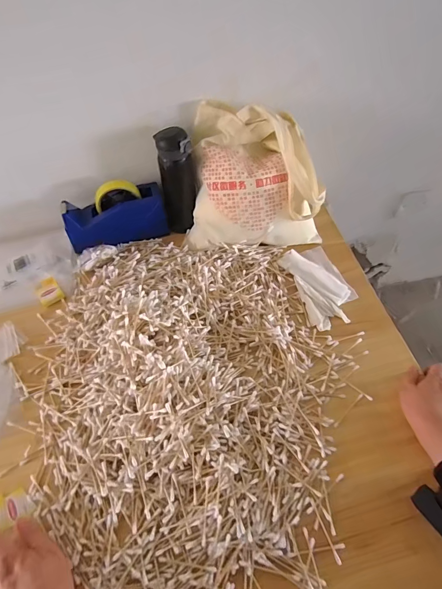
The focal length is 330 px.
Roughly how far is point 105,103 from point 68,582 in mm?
708

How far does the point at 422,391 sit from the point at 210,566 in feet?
1.22

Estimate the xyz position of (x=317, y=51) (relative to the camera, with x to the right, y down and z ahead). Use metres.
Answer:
(0.277, -0.695, 0.957)

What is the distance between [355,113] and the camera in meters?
1.01

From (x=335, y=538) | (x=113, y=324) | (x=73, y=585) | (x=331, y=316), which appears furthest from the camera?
(x=331, y=316)

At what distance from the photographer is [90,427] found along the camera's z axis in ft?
1.66

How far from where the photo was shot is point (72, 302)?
0.63 m

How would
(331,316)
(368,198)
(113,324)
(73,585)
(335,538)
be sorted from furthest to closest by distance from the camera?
1. (368,198)
2. (331,316)
3. (113,324)
4. (335,538)
5. (73,585)

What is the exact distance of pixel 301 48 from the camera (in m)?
0.97

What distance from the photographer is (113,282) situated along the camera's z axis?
0.64 metres

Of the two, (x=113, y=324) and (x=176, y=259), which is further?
(x=176, y=259)

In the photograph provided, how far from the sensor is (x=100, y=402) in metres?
0.51

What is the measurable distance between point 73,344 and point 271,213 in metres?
0.44

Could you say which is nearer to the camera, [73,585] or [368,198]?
[73,585]

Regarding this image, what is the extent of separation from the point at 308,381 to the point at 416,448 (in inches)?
6.77

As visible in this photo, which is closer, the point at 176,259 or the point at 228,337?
the point at 228,337

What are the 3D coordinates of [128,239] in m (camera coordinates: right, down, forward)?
(-0.193, -0.114, 0.696)

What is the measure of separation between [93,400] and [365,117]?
3.457 feet

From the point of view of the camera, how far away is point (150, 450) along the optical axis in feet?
1.51

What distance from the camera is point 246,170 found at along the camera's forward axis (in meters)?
0.61

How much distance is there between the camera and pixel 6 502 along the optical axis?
18.05 inches

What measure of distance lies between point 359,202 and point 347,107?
0.998 ft

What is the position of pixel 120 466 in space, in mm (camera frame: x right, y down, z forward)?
(-140, 240, 466)
